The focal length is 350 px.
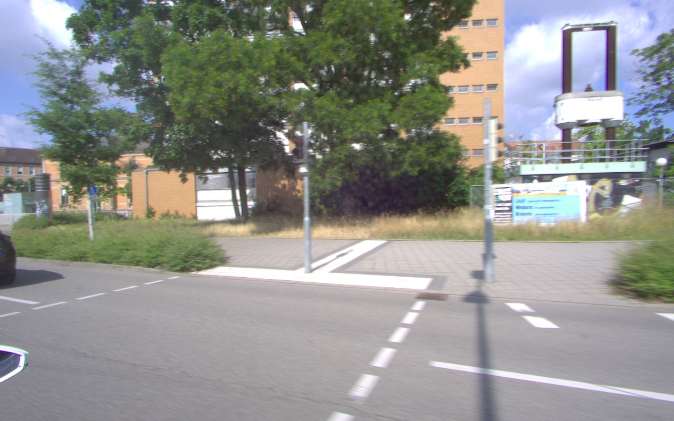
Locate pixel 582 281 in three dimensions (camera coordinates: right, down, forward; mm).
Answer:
(4798, 1338, 6799)

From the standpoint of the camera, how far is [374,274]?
800 centimetres

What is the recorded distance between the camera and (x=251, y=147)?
1490cm

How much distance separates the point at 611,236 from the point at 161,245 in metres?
14.1

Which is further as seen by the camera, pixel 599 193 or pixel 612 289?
pixel 599 193

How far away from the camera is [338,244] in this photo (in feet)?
42.2

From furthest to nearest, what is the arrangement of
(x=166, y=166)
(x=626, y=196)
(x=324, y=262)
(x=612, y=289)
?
(x=166, y=166)
(x=626, y=196)
(x=324, y=262)
(x=612, y=289)

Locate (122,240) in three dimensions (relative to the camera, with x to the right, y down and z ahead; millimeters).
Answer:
(-6291, 851, 10312)

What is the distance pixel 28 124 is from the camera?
10.5 m

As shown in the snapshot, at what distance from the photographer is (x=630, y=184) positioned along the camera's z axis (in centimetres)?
1418

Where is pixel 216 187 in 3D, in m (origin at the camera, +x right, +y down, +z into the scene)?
(-11.01, -1.97, 32.07)

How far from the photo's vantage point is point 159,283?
25.7 feet

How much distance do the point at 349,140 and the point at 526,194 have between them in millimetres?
7530

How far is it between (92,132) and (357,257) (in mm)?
9513

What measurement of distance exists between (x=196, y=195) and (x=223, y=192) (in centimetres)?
255

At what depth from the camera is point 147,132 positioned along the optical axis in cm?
1655

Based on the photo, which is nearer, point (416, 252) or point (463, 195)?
point (416, 252)

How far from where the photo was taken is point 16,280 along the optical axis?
777 cm

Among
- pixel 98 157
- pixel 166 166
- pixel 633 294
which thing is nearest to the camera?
pixel 633 294

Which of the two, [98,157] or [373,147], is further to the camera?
[373,147]

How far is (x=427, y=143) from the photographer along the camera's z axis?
657 inches

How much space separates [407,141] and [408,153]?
107 cm

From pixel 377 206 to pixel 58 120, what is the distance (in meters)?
19.2
